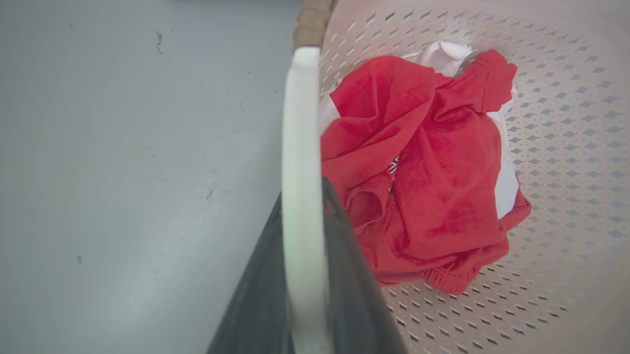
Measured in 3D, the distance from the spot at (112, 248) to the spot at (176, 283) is 12.5 cm.
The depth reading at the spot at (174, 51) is 44.6 cm.
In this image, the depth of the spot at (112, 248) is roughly 41.0 cm.
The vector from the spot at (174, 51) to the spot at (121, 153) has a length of 21.1 cm.
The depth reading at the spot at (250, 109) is 46.8 cm.
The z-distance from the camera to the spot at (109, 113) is 42.5 cm.
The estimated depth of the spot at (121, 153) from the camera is 42.4 cm.
